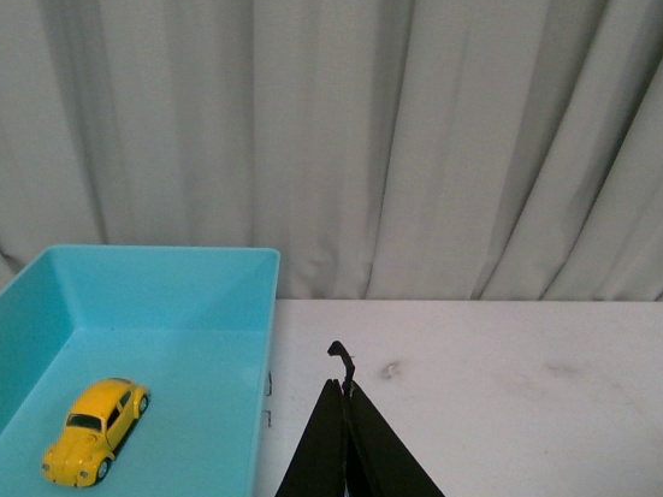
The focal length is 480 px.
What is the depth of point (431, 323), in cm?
55.8
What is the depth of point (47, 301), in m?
0.48
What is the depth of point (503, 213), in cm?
52.1
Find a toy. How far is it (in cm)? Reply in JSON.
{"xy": [102, 415], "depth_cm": 37.0}
